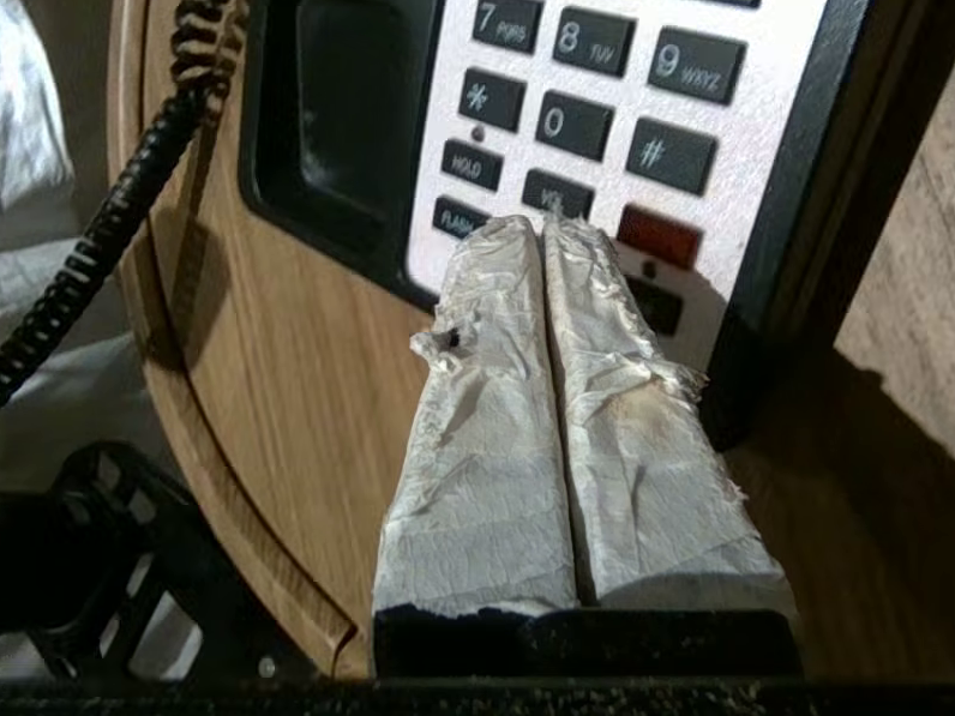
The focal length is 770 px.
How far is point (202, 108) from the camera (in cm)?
27.3
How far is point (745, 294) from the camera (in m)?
0.12
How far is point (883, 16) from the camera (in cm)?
10.8
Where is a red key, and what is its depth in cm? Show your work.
Position in the image: (660, 236)
Opposite edges: (621, 223), (698, 252)
Apparent span = √((698 − 621)² + (252 − 223)²) = 82 px
Physical span ≈ 1.4 cm
Depth = focal length × physical span ÷ apparent span = 770 × 1.4 ÷ 82 = 13.1 cm
